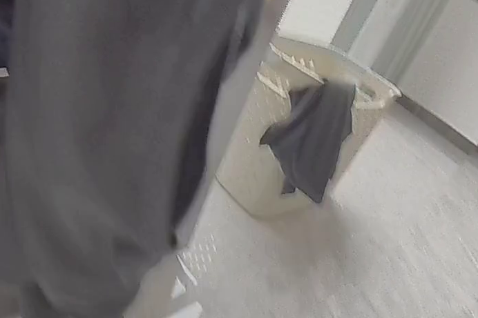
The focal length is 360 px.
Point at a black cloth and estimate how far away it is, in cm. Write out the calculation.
Location: (307, 141)
Edge pixels: (277, 122), (341, 148)
Apparent size = sqrt((341 - 277)**2 + (148 - 122)**2) = 69 px
Actual size ~ 12.7 cm
Depth = focal length * actual size / apparent size = 360 * 12.7 / 69 = 66.3 cm
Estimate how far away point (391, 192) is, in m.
1.24
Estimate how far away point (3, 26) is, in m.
0.28
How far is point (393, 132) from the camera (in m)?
1.84
